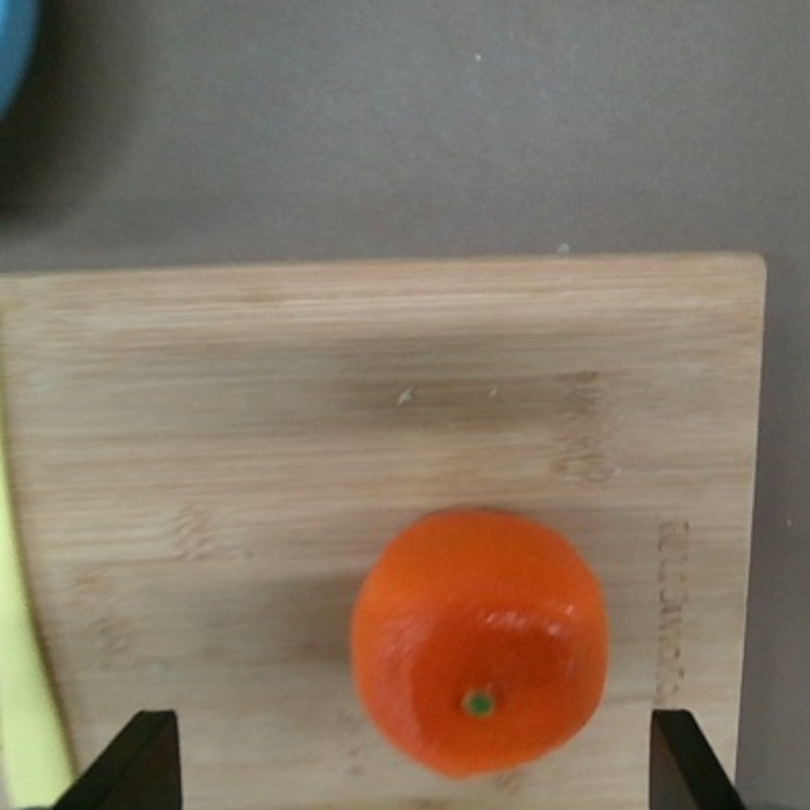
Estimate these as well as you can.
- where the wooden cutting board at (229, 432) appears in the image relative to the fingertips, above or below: above
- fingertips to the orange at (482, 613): 2 inches
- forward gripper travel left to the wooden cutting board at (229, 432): 3 inches
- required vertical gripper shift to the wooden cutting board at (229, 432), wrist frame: up by 2 inches
